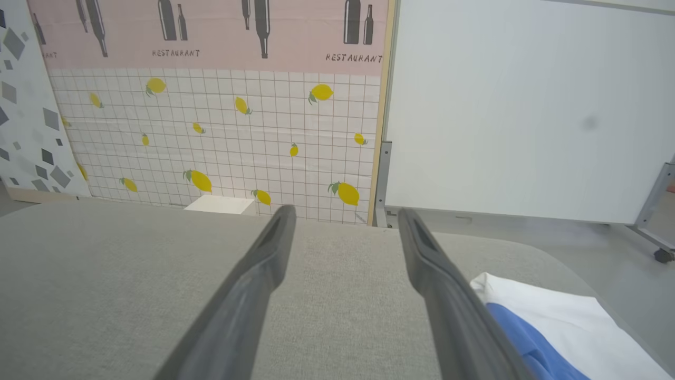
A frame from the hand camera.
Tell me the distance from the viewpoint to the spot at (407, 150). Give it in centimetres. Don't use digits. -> one hundred five centimetres
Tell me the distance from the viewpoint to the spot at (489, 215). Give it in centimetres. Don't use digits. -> one hundred twelve centimetres
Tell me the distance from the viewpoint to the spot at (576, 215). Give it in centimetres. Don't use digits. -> one hundred seven centimetres
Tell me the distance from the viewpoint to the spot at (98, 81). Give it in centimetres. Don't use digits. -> ninety-two centimetres
